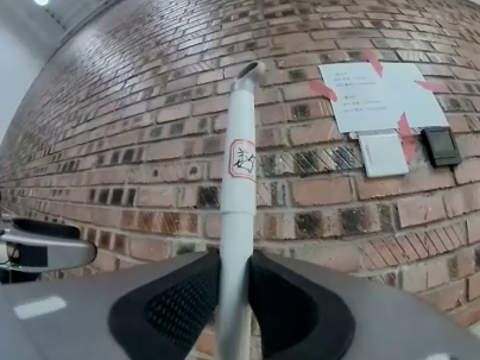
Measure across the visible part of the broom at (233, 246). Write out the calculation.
Real span ~ 2.0 cm
Endpoints: (220, 246), (253, 248)
Span in the image = sqrt((253 - 220)**2 + (248 - 246)**2) = 33 px
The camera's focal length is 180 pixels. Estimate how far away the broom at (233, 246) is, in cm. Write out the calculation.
Distance = focal length * real span / span in the image = 180 * 2.0 / 33 = 10.9 cm
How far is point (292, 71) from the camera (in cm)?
43.3
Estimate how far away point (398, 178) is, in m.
0.28
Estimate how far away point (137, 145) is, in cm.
49.2
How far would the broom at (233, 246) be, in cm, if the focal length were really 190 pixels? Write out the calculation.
Distance = focal length * real span / span in the image = 190 * 2.0 / 33 = 11.5 cm
